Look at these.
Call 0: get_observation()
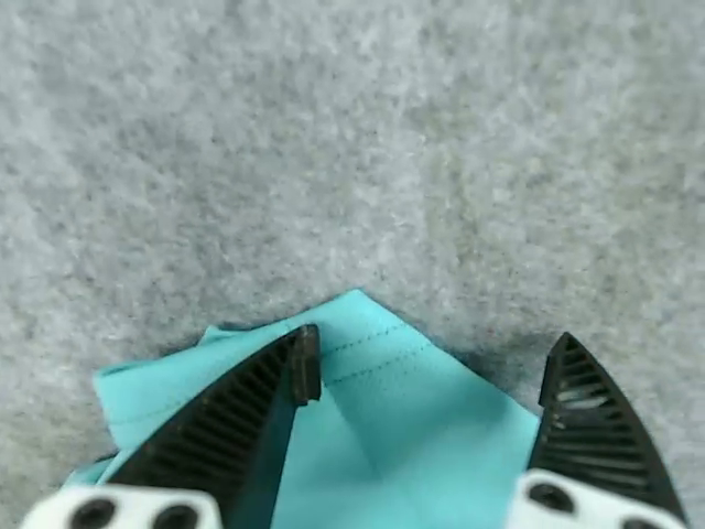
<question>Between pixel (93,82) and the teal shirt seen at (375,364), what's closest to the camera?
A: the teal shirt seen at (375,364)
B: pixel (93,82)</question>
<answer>B</answer>
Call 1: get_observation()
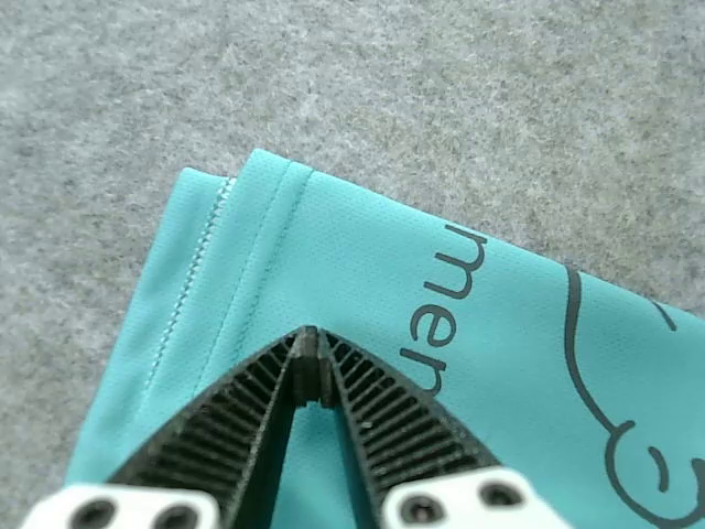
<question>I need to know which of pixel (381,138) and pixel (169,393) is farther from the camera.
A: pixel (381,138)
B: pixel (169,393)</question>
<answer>A</answer>
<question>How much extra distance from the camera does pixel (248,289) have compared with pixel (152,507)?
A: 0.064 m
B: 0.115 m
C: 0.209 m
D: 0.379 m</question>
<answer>A</answer>
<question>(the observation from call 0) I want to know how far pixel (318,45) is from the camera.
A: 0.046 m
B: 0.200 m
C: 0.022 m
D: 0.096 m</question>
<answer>D</answer>
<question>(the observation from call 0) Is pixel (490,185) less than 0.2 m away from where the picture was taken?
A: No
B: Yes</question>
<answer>B</answer>
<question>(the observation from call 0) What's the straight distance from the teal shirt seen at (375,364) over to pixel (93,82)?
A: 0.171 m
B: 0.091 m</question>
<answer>B</answer>
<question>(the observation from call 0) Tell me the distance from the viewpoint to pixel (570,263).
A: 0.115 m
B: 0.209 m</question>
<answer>A</answer>
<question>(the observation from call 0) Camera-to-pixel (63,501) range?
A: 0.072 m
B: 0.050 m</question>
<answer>A</answer>
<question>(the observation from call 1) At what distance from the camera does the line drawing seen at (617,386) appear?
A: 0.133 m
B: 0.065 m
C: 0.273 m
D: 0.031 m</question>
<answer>A</answer>
